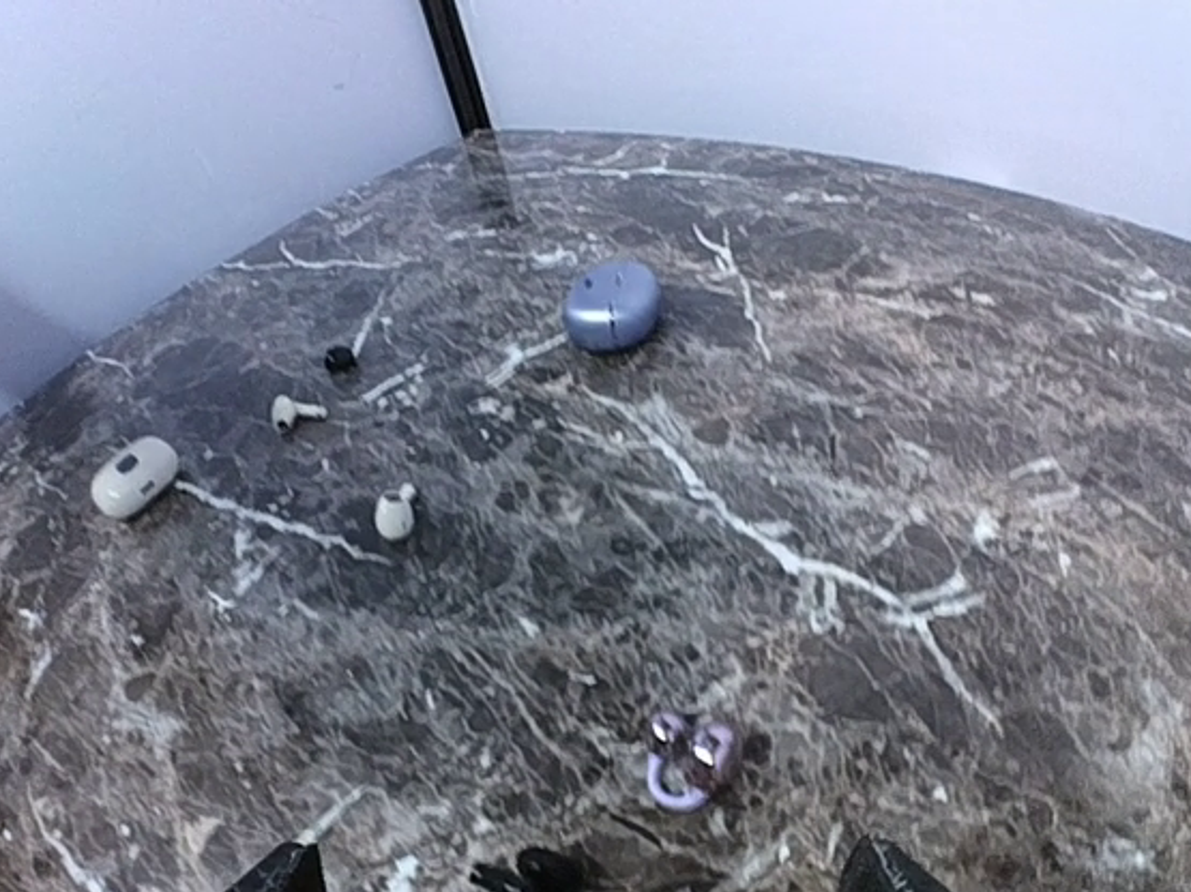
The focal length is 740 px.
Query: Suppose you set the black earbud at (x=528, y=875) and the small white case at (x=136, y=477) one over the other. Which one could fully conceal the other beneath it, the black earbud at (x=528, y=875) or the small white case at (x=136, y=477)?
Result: the small white case
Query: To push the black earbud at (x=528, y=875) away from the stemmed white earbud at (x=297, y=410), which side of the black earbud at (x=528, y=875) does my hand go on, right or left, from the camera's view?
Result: left
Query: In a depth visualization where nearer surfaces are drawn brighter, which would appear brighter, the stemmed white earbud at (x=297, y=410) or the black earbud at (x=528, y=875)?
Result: the black earbud
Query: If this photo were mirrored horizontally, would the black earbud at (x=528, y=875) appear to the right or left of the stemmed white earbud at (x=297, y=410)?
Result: left
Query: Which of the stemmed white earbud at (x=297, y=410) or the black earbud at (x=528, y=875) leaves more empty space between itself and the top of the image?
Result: the black earbud
